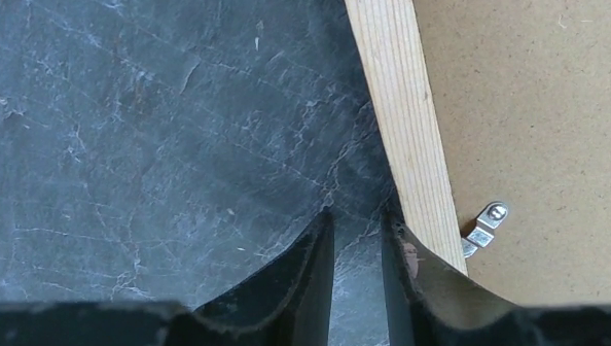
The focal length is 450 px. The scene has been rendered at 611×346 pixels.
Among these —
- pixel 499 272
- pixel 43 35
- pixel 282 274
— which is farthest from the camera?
pixel 499 272

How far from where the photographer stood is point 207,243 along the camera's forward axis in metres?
0.16

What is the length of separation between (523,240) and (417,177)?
52mm

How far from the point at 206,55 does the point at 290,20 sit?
0.03m

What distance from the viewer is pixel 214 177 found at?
14.6cm

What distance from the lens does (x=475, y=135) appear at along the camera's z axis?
0.13 metres

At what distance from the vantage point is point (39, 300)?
18.5 centimetres

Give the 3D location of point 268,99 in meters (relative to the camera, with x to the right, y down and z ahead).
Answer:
(-0.010, -0.021, 0.132)

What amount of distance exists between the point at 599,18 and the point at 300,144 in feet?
0.30

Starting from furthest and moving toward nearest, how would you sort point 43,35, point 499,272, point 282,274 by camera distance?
point 499,272 → point 43,35 → point 282,274

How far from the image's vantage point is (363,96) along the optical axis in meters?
0.13

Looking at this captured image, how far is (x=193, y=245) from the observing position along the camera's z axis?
16.1 cm

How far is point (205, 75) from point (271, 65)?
0.062ft

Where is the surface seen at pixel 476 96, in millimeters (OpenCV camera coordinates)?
(50, -22, 124)

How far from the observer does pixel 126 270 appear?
6.64 inches

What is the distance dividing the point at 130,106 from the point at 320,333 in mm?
84

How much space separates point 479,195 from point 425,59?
0.05m

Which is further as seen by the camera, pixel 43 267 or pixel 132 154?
pixel 43 267

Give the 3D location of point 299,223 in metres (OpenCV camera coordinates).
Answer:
(-0.001, 0.017, 0.153)

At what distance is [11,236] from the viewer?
0.16m

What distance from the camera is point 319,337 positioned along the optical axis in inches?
4.60

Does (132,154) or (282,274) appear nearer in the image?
(282,274)

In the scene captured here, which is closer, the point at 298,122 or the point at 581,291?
the point at 298,122
